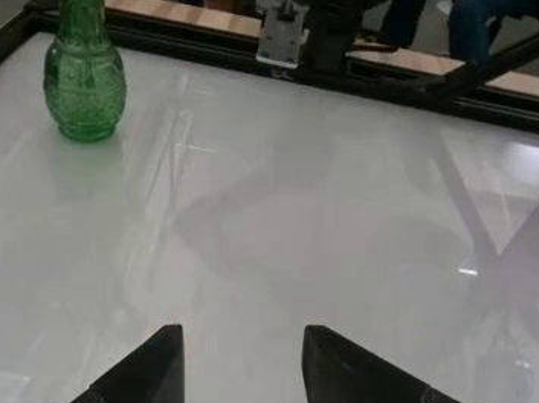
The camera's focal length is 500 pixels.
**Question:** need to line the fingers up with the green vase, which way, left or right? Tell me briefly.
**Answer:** Left, that's it.

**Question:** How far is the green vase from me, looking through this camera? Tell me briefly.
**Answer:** It's roughly 42 cm from the lens.

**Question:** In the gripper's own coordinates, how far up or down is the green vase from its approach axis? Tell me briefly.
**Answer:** Should be 6 cm up.

